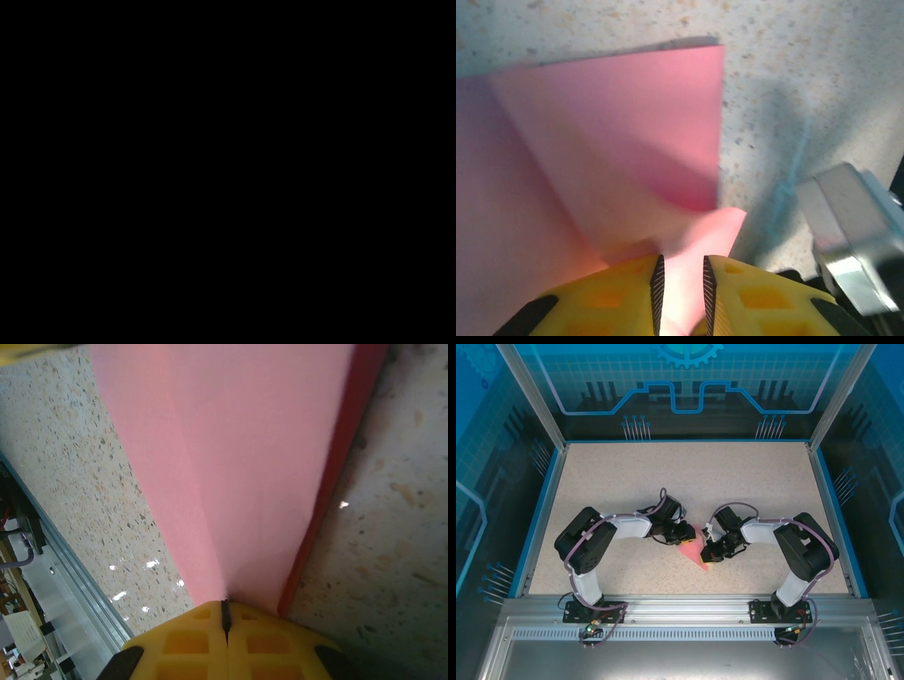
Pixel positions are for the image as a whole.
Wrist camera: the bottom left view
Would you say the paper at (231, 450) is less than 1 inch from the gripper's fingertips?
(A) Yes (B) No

(B) No

